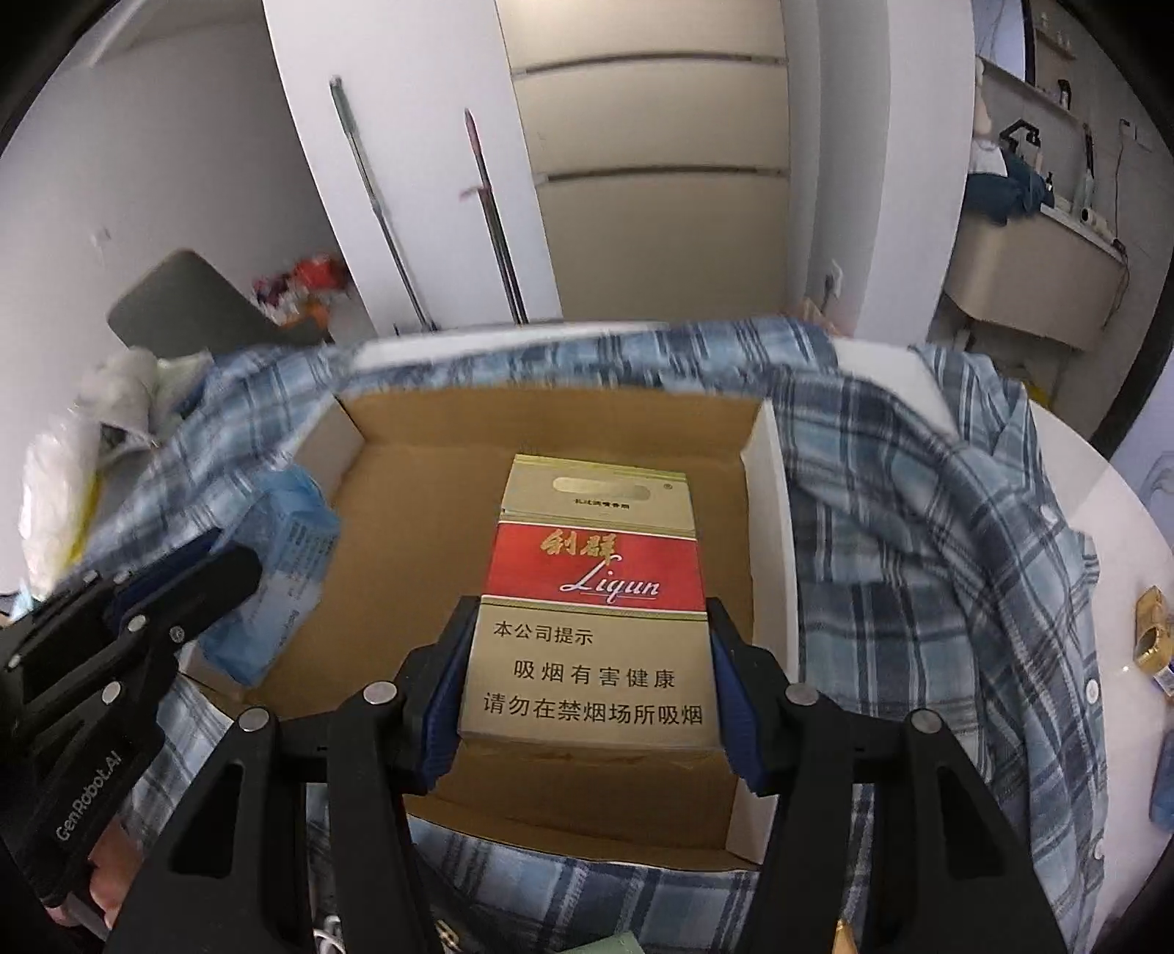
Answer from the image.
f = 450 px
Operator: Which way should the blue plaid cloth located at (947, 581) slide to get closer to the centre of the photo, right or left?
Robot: left
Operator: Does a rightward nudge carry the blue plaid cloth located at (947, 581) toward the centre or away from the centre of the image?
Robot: away from the centre
